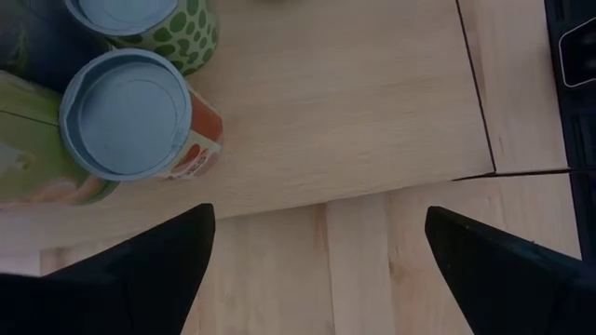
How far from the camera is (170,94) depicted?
0.14 m

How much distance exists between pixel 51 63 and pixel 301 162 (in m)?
0.15

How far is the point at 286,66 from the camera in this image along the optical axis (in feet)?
0.67

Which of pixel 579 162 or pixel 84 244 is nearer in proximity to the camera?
pixel 84 244

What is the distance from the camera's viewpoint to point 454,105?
0.663 feet

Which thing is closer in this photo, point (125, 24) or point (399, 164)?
point (125, 24)

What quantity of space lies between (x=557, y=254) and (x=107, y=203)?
225 millimetres

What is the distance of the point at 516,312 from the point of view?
70 millimetres

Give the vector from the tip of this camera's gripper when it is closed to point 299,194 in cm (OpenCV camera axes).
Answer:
(-1.1, -0.3, 8.7)

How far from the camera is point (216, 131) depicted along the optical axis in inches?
7.15

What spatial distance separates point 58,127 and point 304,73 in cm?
14.1

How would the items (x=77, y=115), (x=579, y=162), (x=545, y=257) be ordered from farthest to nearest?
(x=579, y=162), (x=77, y=115), (x=545, y=257)

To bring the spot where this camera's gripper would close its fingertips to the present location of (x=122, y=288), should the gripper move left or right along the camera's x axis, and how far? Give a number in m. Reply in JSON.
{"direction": "left", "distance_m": 0.044}

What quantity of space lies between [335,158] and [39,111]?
0.515ft

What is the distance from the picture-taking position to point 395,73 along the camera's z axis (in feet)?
0.67

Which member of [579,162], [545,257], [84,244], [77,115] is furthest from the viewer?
[579,162]

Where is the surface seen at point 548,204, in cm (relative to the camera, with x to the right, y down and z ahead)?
(20.1, 2.8, 24.0)

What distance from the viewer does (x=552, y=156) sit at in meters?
0.24

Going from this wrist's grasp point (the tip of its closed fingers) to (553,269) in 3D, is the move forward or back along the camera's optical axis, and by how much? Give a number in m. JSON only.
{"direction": "back", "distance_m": 0.046}

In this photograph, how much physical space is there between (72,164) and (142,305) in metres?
0.13

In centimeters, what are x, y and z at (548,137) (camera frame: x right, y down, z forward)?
(20.3, -2.7, 24.3)

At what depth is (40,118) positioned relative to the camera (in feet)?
0.45

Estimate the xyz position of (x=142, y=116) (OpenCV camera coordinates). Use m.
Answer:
(-0.077, -0.026, 0.147)

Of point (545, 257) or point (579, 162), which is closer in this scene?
point (545, 257)

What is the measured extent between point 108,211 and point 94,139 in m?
0.07

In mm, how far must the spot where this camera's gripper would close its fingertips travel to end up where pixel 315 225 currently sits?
126

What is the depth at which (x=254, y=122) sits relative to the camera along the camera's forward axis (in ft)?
0.66
